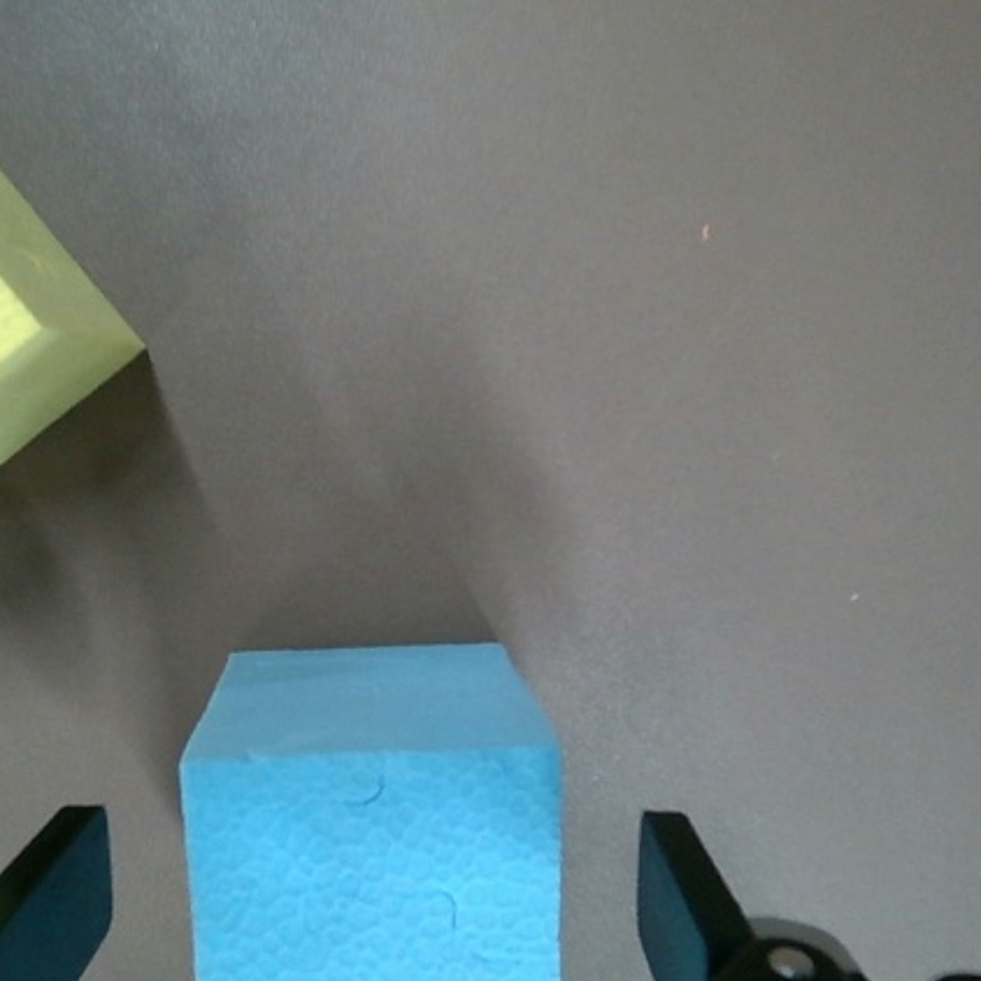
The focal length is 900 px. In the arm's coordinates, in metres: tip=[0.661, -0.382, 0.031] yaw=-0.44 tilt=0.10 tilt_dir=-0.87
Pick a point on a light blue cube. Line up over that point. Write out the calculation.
Light blue cube: pixel (373, 872)
Spot straight below the gripper: (374, 862)
Gap right in the image ≈ -0.001 m
Gap up in the image ≈ 0.011 m
Image right, in the arm's axes = (cos(yaw), sin(yaw)) = (cos(-0.44), sin(-0.44)) = (0.905, -0.426)
Image up, in the arm's axes = (-sin(yaw), cos(yaw)) = (0.426, 0.905)
Move = gap right × image right + gap up × image up = -0.001 × (0.905, -0.426) + 0.011 × (0.426, 0.905) = (0.004, 0.010) m
Target = tip + move = (0.661, -0.382) + (0.004, 0.010) = (0.665, -0.372) m
Length of the move = √(0.004² + 0.010²) = 0.011 m
Already lined up (within 0.02 m)? 0.011 < 0.02, so yes
